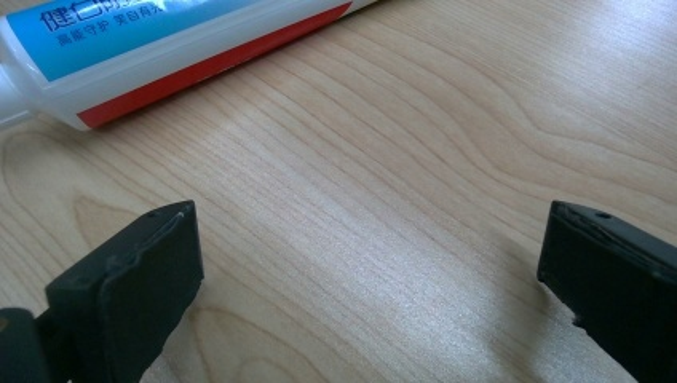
In the comparison between the tube near [158, 31] and the spot at [297, 23], the closer to the camera is the tube near [158, 31].
Of the spot at [64, 115] and the spot at [374, 48], the one sitting further away is the spot at [374, 48].
From where the picture was taken, the spot at [107, 109] is about 11.2 cm away.
Measured from the camera, the spot at [374, 342] is 9.2 cm away.
The z-distance from the camera to the spot at [75, 63] is 10.0 cm.
Looking through the camera, the spot at [443, 217] is about 10.8 cm away.
